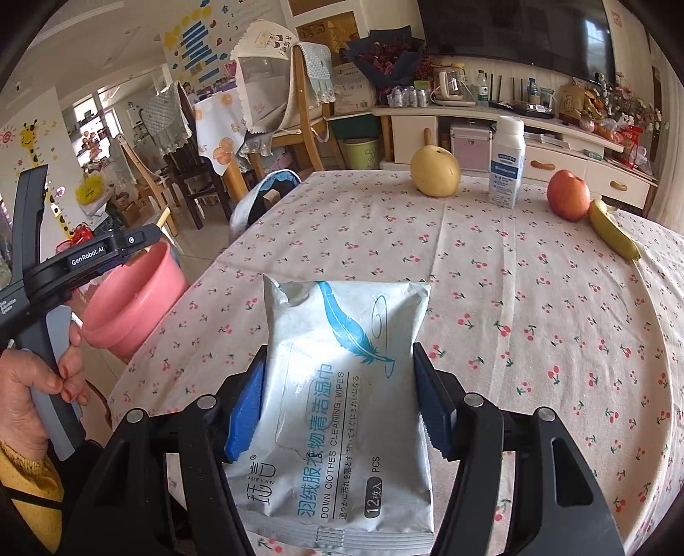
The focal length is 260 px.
(1) Can you tell if the wipes packet at (346,385) is more than 50 mm away from the camera? Reply YES or NO.
Solution: YES
(2) Checking: how far is point (222,95) from my camera right now?
Solution: ~978 mm
(3) what depth is point (411,80) at
Solution: ~1092 mm
(4) From where the camera stands, is point (394,449) or point (484,218) closer?
Solution: point (394,449)
(5) Point (484,218) is how far from the wipes packet at (346,385)?
Solution: ~315 mm
(6) So how far is point (394,449) from point (222,95)?
Solution: ~1490 mm
